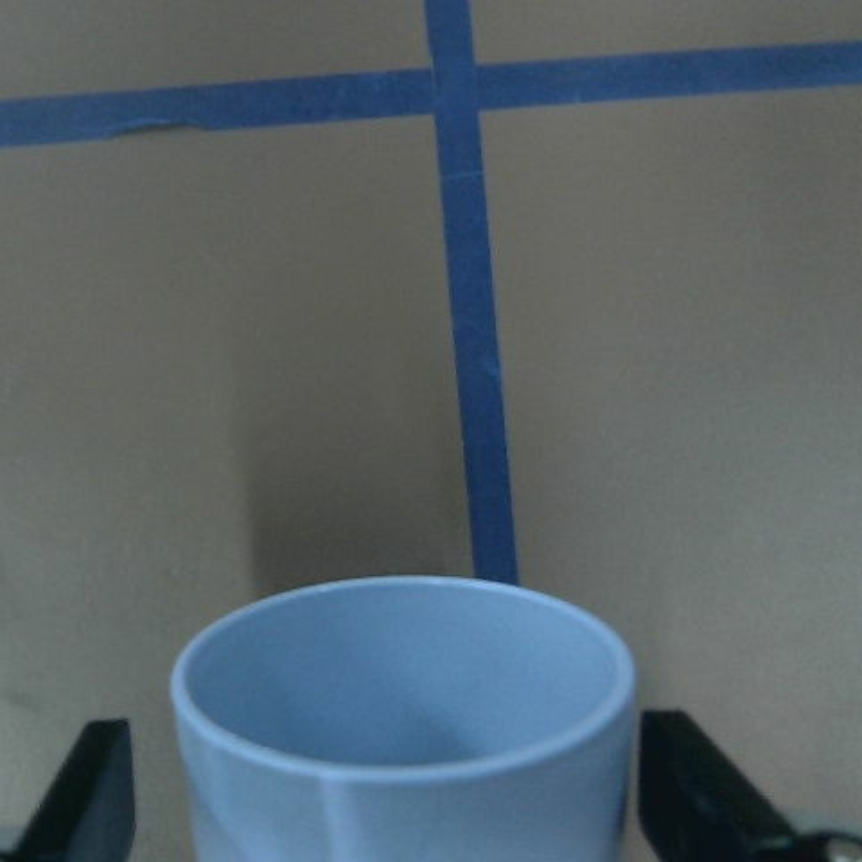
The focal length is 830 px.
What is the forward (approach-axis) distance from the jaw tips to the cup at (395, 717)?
0.6 inches
